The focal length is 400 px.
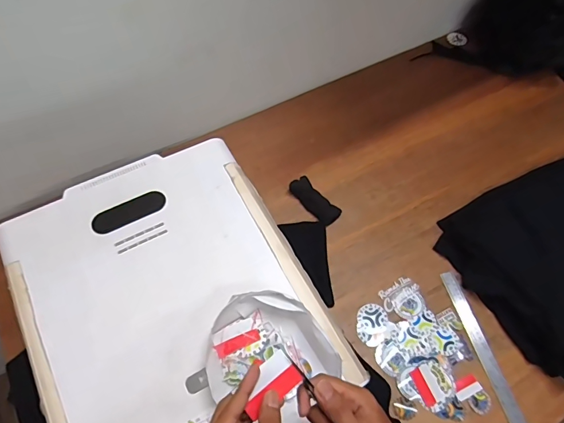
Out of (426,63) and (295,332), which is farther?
(426,63)

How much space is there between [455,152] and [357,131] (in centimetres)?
25.0

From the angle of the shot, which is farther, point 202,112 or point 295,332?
point 202,112

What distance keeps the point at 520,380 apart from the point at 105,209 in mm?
797

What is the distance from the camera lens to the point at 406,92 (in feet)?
3.498

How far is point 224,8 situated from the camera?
1051 millimetres

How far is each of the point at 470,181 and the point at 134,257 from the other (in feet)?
2.523

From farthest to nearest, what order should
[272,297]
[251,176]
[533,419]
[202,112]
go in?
[202,112] > [251,176] > [533,419] > [272,297]

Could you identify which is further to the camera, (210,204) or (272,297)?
(210,204)

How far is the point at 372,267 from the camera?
81.8 cm

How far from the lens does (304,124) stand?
0.997 metres

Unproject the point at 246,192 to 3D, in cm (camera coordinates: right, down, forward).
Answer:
(-6.1, -3.2, 70.2)

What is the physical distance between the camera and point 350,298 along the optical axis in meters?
0.782

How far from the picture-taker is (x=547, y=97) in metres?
1.003

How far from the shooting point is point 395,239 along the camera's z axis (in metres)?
0.842

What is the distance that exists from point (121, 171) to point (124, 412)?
1.296 feet

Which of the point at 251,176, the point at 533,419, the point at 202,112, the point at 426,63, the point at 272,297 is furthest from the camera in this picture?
the point at 202,112

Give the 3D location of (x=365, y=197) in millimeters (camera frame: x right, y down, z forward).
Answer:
(190, -31, 893)

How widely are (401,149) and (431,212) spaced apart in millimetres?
193

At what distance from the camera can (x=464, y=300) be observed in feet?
2.537

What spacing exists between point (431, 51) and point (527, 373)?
0.868m

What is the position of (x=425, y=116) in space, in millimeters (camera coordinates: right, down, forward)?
(373, -248, 1029)

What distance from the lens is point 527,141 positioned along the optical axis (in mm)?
993
